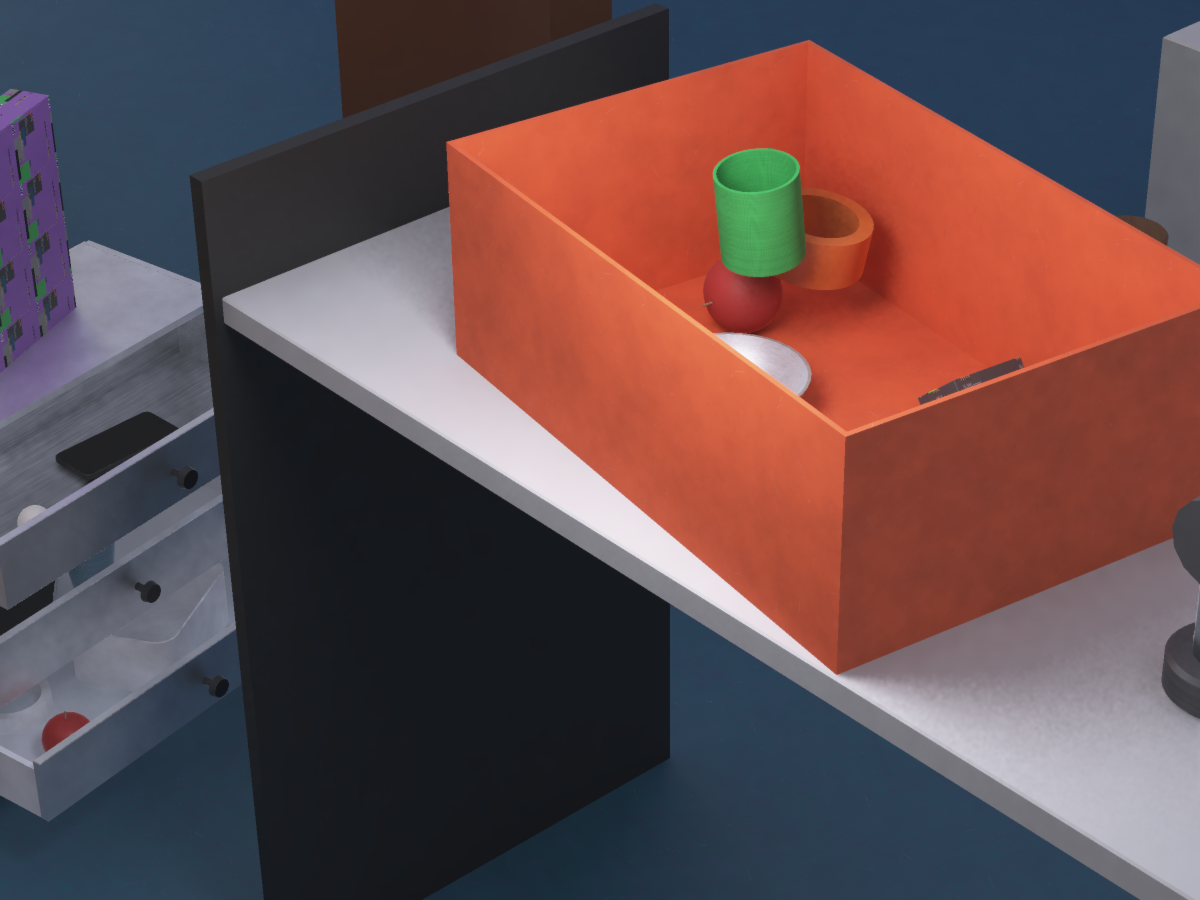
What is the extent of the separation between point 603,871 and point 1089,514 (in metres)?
1.223

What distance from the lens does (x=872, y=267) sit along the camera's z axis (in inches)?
106.61

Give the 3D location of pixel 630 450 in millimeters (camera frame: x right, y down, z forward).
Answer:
(26, 0, 2387)

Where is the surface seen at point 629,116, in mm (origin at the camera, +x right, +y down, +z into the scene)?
(27, -310, 2610)

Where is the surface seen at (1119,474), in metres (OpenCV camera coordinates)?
(0.422, 0.020, 2.279)

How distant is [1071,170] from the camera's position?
16.084 feet

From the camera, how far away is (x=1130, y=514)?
7.579 ft

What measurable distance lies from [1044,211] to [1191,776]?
58.0 cm

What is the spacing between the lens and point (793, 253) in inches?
99.05

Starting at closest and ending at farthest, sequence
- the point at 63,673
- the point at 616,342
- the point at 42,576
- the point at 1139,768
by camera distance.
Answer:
the point at 1139,768 → the point at 616,342 → the point at 42,576 → the point at 63,673

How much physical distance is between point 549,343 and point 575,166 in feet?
0.731

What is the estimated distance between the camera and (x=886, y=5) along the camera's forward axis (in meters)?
5.525

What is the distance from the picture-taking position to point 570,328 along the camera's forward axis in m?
2.415

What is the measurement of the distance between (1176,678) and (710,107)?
31.11 inches

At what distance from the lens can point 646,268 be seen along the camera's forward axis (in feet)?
8.877

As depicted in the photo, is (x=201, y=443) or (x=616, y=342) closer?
(x=616, y=342)

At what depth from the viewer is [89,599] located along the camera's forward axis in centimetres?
336.1

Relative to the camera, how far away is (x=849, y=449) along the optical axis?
2092 millimetres

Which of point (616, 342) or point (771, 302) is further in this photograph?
point (771, 302)

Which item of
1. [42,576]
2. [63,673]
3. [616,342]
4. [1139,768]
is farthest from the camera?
[63,673]

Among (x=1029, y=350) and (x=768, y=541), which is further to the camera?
(x=1029, y=350)

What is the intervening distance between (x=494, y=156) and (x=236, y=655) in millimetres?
1110

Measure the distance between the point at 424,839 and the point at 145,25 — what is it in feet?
8.730
